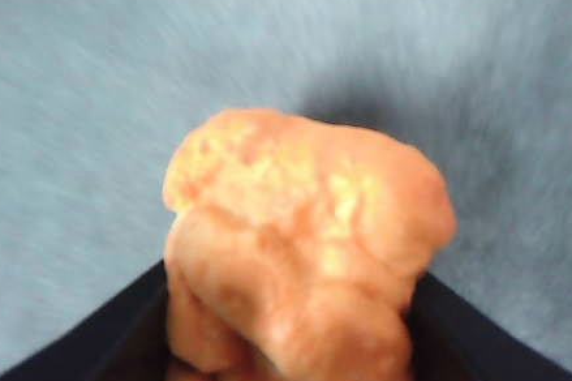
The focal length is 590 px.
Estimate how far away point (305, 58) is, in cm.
16.1
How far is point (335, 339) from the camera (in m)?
0.08
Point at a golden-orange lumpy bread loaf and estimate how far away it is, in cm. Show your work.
Position in the image: (312, 223)
Edge pixels: (168, 274), (420, 274)
Size in the image = 420 − 168 = 252 px
True size ≈ 4.1 cm
Depth = focal length × true size ÷ size in the image = 590 × 4.1 ÷ 252 = 9.6 cm
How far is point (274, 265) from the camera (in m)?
0.09
